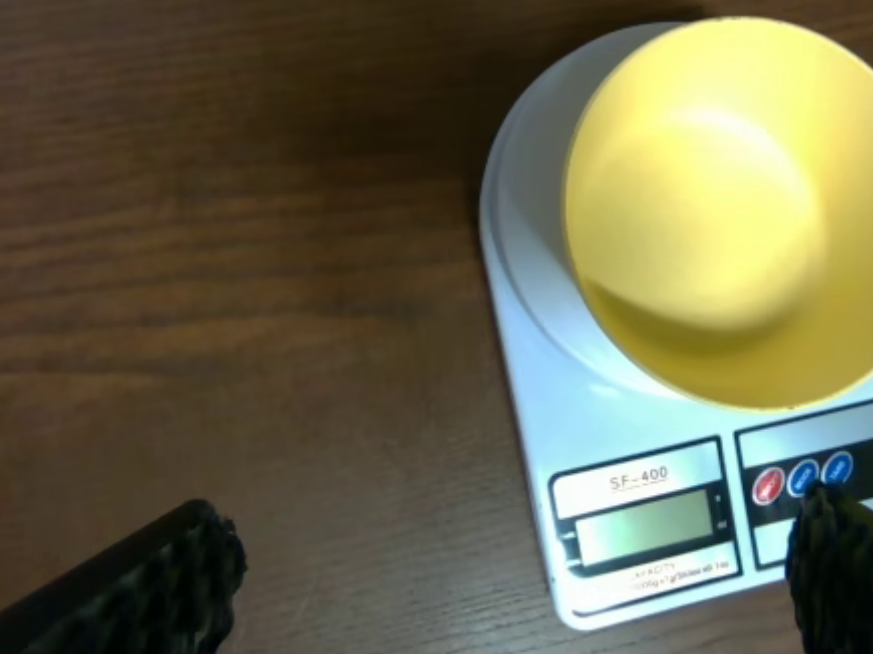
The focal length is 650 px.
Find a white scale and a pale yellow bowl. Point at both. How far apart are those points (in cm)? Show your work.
White scale: at (673, 476), depth ≈ 24.5 cm
Pale yellow bowl: at (753, 211), depth ≈ 24.1 cm
Offset in the image plane ≈ 10.3 cm
Depth offset = 24.5 - 24.1 = 0.4 cm
Distance = √(offset in the image plane² + depth offset²) = √(10.3² + 0.4²) = 10.3 cm
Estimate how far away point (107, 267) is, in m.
0.249
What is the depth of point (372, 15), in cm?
27.2
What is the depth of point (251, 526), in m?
0.245
